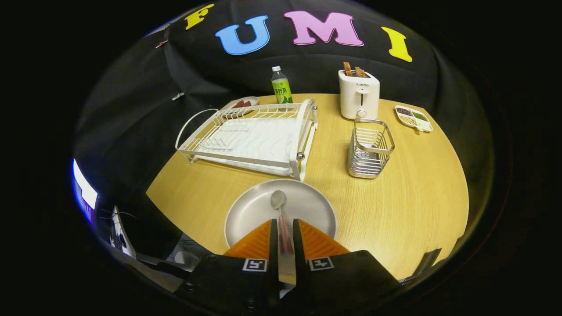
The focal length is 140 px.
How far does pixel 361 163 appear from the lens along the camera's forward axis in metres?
0.253

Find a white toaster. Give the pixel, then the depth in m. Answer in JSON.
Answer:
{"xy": [358, 94], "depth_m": 0.316}

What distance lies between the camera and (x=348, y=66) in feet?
1.027

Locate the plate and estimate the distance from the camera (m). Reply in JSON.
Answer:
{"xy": [246, 210], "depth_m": 0.259}

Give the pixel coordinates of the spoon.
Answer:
(280, 215)

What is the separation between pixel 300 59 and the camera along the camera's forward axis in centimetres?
51.8

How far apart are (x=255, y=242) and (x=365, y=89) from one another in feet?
1.439

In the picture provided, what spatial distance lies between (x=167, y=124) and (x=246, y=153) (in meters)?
0.769

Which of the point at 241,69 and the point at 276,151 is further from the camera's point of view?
the point at 241,69

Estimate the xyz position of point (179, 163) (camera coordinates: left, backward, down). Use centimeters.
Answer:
(41.6, -46.4, 0.1)

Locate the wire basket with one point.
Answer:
(370, 149)

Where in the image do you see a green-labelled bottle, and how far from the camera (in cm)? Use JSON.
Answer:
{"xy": [281, 86], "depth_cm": 42.9}

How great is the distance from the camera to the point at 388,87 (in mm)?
499

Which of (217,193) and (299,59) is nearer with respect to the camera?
(217,193)

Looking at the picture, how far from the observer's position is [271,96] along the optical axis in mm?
669

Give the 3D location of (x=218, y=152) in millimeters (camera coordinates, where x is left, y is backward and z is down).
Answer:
(207, -418, -39)

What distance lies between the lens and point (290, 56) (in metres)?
0.511

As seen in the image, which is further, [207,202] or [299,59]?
[299,59]

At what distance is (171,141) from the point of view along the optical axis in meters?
0.726

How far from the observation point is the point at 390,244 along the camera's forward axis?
0.155 metres

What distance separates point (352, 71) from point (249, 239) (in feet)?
1.973

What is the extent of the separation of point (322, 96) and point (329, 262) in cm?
66.9

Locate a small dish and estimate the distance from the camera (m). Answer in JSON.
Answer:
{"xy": [243, 104], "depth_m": 0.641}
